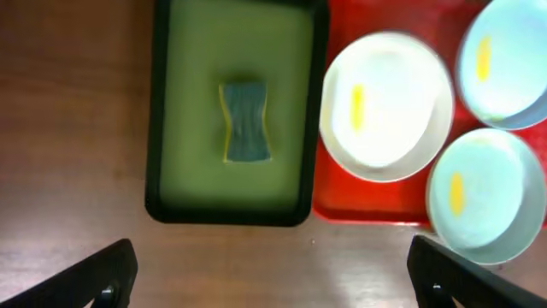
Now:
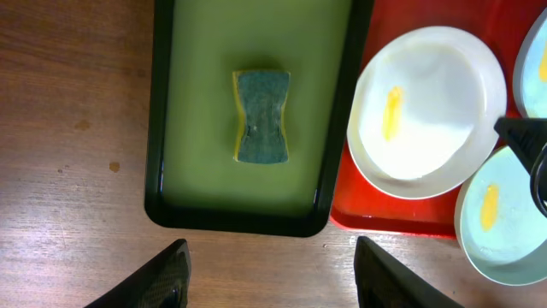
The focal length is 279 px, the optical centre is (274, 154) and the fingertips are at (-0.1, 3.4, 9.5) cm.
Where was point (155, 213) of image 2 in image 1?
[156, 212]
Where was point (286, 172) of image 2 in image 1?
[271, 169]
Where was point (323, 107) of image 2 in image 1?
[298, 109]
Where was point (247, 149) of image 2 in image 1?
[235, 149]
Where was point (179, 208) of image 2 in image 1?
[177, 209]
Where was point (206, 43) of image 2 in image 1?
[196, 64]
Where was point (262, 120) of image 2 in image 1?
[246, 123]
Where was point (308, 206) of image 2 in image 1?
[293, 199]
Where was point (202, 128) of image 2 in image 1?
[195, 136]
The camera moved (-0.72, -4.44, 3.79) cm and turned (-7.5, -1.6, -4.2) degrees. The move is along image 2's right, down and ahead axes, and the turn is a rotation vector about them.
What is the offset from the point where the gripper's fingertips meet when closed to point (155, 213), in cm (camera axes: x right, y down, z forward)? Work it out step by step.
In image 1: (156, 212)
Lens distortion: small
With the camera's turn undone = (156, 212) rotated by (7.5, 1.6, 4.2) degrees = (164, 166)
Parallax in y = 166 - 213 = -47 px
Pixels from centre = 166 - 154 = 12 px
Depth = (focal length × move down - pixels from centre × move ahead) / parallax = (279 × (-4.44) - 12 × 3.79) / (-47) = (-1238.76 - 45.48) / (-47) = -1284.24 / (-47) = 27.3 cm
Right of the camera = (x - centre x) × depth / focal length = (155 - 274) × 27.3 / 279 = -11.6 cm
Down from the camera = (y - centre y) × depth / focal length = (213 - 154) × 27.3 / 279 = 5.8 cm
From the fingertips = (right, down, depth) - fingertips = (-11.6, 5.8, 27.3) - (-0.1, 3.4, 9.5) = (-11.5, 2.4, 17.8) cm
Between the fingers? no
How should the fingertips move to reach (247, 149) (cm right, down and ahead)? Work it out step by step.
In image 1: (235, 149)
Lens distortion: small
With the camera's turn undone = (235, 149) rotated by (7.5, 1.6, 4.2) degrees = (244, 110)
Parallax in y = 110 - 149 = -39 px
Pixels from centre = 110 - 154 = -44 px
Depth = (focal length × move down - pixels from centre × move ahead) / parallax = (279 × (-4.44) - (-44) × 3.79) / (-39) = (-1238.76 - (-166.76)) / (-39) = -1072 / (-39) = 27.5 cm
Right of the camera = (x - centre x) × depth / focal length = (247 - 274) × 27.5 / 279 = -2.7 cm
Down from the camera = (y - centre y) × depth / focal length = (149 - 154) × 27.5 / 279 = -0.5 cm
From the fingertips = (right, down, depth) - fingertips = (-2.7, -0.5, 27.5) - (-0.1, 3.4, 9.5) = (-2.6, -3.9, 18.0) cm
Between the fingers? no
